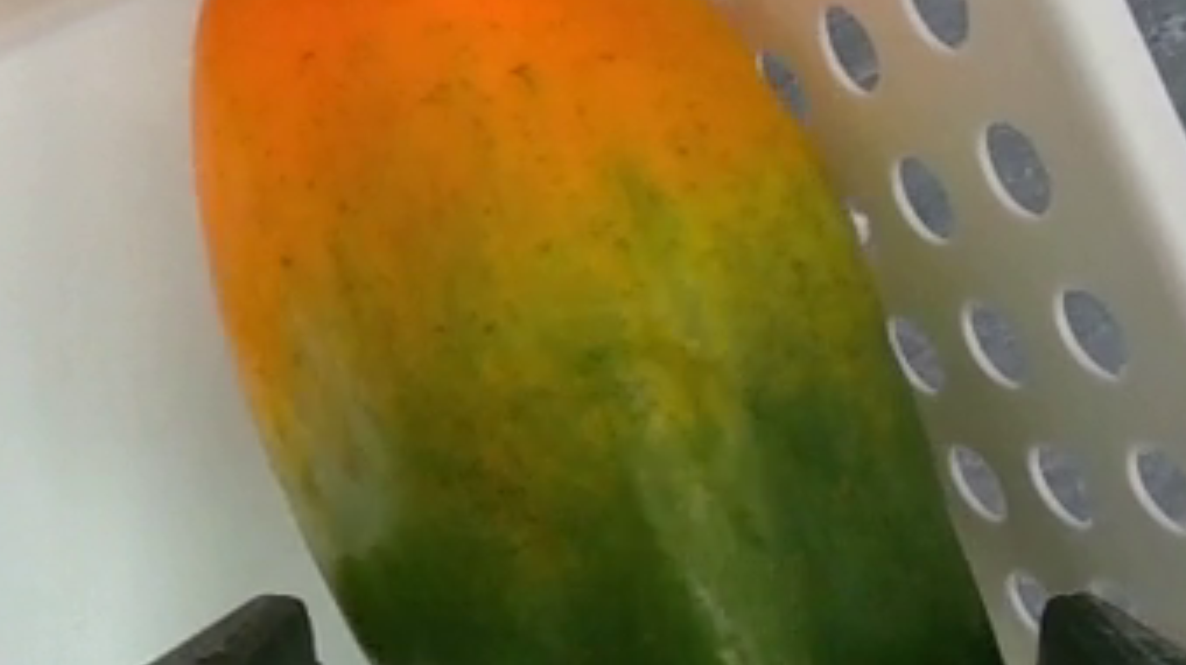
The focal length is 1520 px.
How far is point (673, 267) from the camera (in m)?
0.121
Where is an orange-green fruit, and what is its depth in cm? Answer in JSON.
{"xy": [582, 404], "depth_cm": 12.0}
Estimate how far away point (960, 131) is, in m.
0.128
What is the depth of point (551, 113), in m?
0.122
